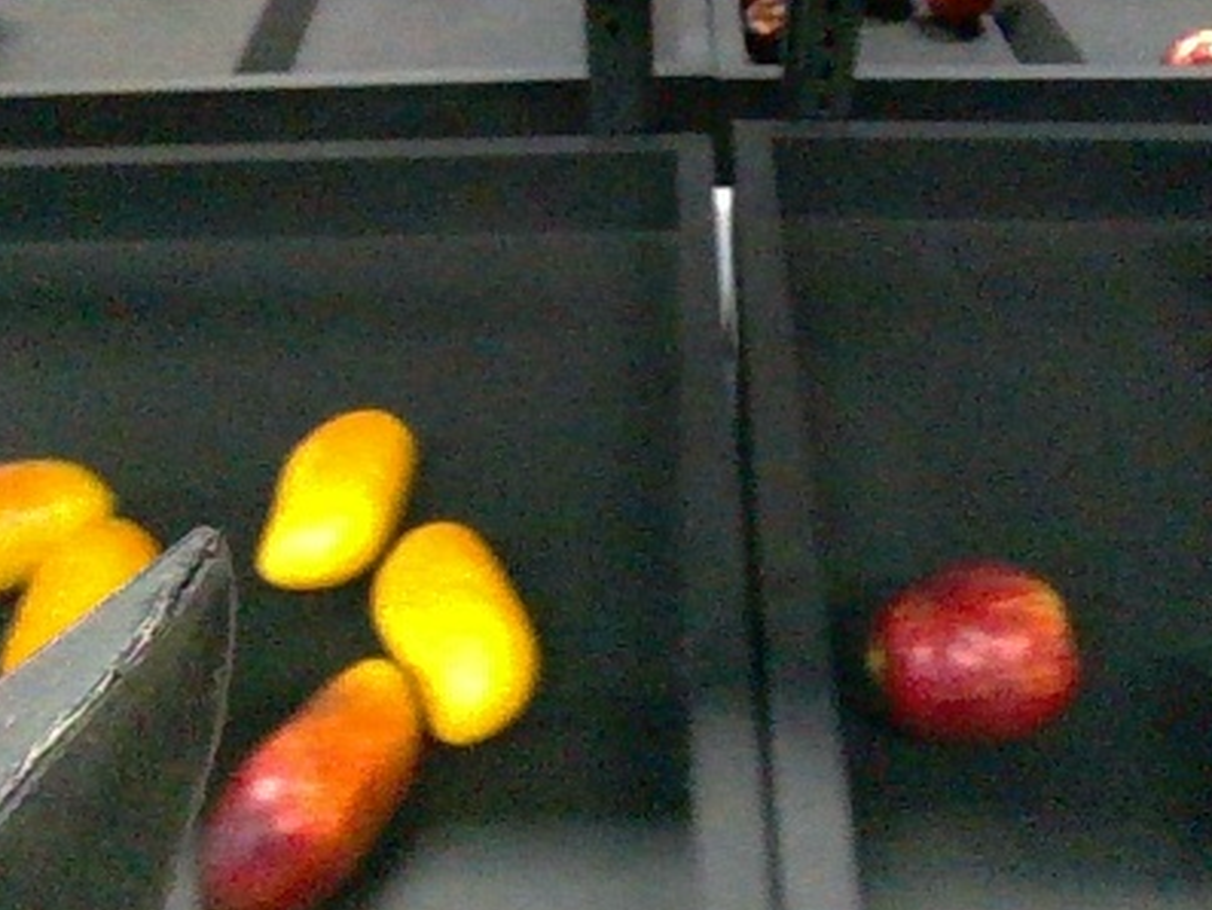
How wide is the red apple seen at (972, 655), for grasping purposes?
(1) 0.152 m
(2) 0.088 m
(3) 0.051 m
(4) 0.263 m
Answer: 2
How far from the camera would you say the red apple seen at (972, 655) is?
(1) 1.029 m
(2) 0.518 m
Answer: 2
